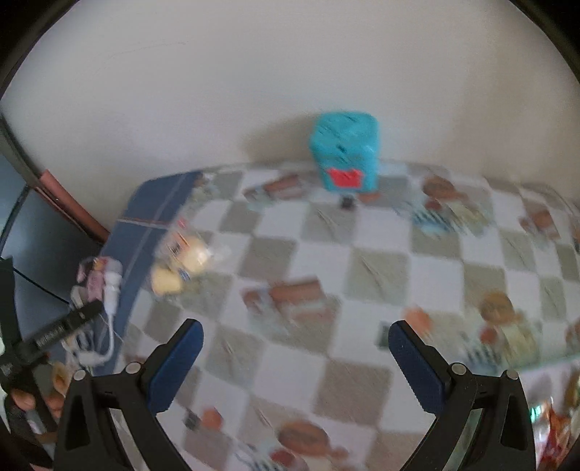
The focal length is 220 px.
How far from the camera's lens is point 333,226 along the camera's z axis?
26.7 centimetres

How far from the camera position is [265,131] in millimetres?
314

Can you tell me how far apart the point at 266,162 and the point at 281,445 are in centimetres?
40.7

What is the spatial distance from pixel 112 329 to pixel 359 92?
53.5 centimetres

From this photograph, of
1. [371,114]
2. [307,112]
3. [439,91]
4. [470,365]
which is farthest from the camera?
[307,112]

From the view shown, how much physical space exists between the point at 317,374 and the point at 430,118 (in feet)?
1.090

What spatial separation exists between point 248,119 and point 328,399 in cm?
38.5

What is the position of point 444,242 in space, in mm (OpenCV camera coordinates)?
(175, -15, 216)

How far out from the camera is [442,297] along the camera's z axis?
0.190 meters

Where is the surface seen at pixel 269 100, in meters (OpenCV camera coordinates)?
(-0.036, -0.223, 0.263)

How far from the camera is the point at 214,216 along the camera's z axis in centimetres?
33.8

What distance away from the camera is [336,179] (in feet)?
0.876

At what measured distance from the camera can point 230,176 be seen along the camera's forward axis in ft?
1.222

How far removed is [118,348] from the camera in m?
0.266

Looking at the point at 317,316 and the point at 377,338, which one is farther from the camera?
the point at 317,316

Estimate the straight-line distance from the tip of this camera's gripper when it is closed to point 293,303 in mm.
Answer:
107

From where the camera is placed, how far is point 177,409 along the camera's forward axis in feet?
0.658

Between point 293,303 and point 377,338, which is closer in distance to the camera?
point 377,338

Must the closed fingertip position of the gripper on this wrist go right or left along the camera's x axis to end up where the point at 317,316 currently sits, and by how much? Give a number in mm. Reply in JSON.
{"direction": "right", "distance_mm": 23}

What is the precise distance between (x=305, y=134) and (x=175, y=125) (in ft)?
0.832

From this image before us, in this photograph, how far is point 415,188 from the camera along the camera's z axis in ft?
0.855

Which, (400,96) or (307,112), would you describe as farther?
(307,112)

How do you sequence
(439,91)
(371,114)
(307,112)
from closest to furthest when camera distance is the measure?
1. (439,91)
2. (371,114)
3. (307,112)

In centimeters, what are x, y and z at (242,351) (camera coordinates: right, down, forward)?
(-5.6, 10.4, 22.3)

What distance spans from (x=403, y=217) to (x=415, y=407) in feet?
0.701

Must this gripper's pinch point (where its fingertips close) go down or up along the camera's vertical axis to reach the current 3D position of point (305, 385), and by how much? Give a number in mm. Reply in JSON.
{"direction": "down", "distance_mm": 89}

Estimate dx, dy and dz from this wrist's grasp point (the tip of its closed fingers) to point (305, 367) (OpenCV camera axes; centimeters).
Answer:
(1.0, 7.3, 6.9)
